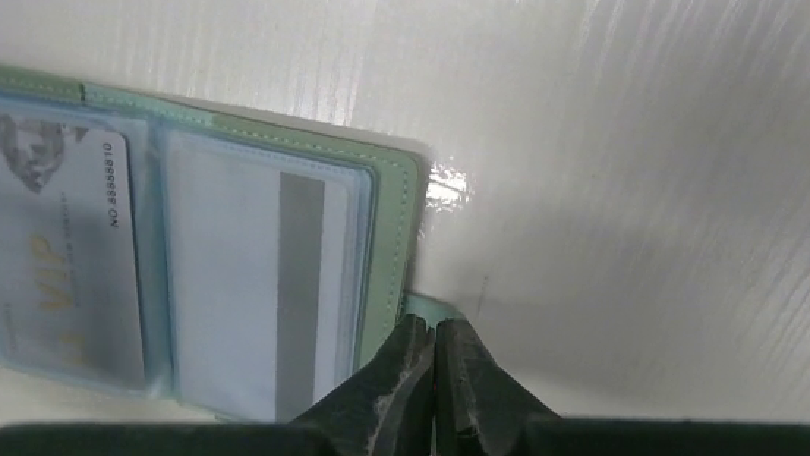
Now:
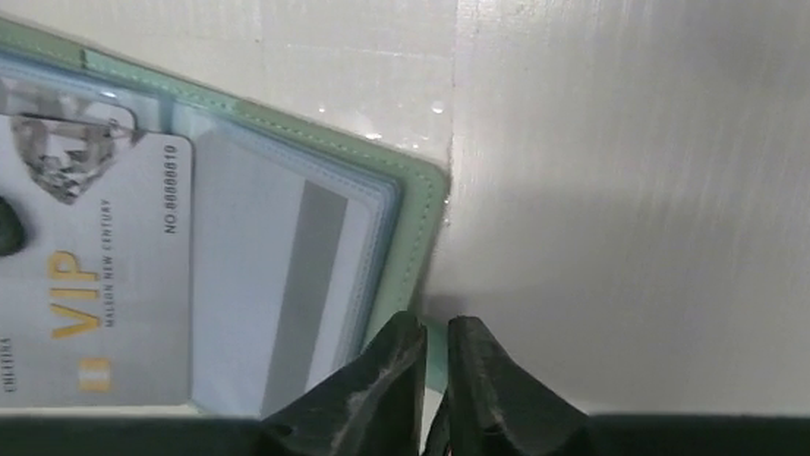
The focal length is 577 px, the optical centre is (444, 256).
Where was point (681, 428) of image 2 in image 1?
on the gripper
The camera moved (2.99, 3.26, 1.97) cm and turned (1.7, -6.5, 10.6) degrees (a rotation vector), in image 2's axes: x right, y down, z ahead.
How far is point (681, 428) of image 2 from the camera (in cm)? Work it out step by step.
Match in image 1: it moves with the camera, so can't triangulate
Estimated depth ≈ 3.3 cm
